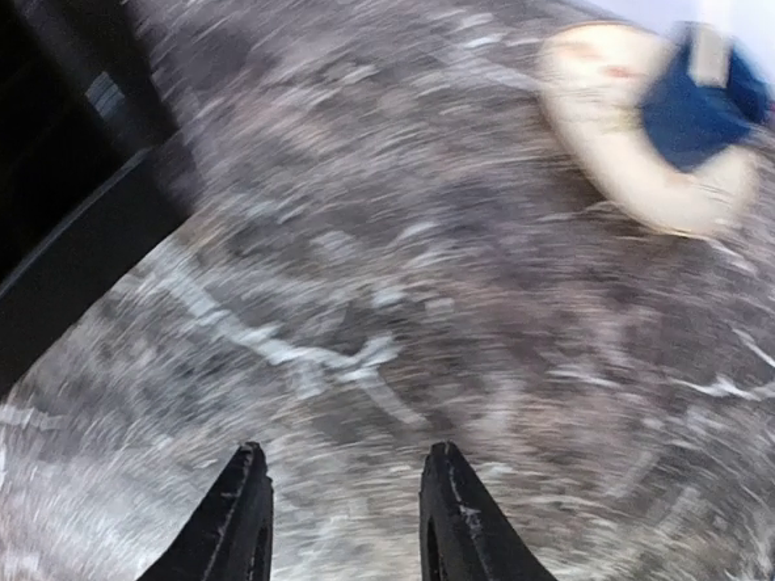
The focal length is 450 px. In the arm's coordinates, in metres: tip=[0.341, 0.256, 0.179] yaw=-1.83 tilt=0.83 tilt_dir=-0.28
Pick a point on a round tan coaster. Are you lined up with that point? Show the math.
Round tan coaster: pixel (592, 112)
Going straight down, the gripper lands at: (341, 432)
Gap right in the picture ≈ 0.182 m
Gap up in the picture ≈ 0.215 m
Picture right, in the arm's axes = (cos(yaw), sin(yaw)) = (cos(-1.83), sin(-1.83)) = (-0.256, -0.967)
Picture up, in the arm's axes = (-sin(yaw), cos(yaw)) = (0.967, -0.256)
Move = gap right · picture right + gap up · picture up = 0.182 · (-0.256, -0.967) + 0.215 · (0.967, -0.256) = (0.161, -0.231) m
Goal = tip + move = (0.341, 0.256) + (0.161, -0.231) = (0.502, 0.025) m
Distance to move = √(0.161² + (-0.231)²) = 0.282 m
Lined up (within 0.02 m)? 0.282 ≥ 0.02, so no
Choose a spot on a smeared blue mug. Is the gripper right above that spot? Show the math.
Smeared blue mug: pixel (696, 100)
Going straight down, the gripper lands at: (341, 432)
Gap right in the picture ≈ 0.225 m
Gap up in the picture ≈ 0.189 m
Picture right, in the arm's axes = (cos(yaw), sin(yaw)) = (cos(-1.83), sin(-1.83)) = (-0.256, -0.967)
Picture up, in the arm's axes = (-sin(yaw), cos(yaw)) = (0.967, -0.256)
Move = gap right · picture right + gap up · picture up = 0.225 · (-0.256, -0.967) + 0.189 · (0.967, -0.256) = (0.125, -0.266) m
Goal = tip + move = (0.341, 0.256) + (0.125, -0.266) = (0.466, -0.010) m
Distance to move = √(0.125² + (-0.266)²) = 0.294 m
Lined up (within 0.02 m)? 0.294 ≥ 0.02, so no
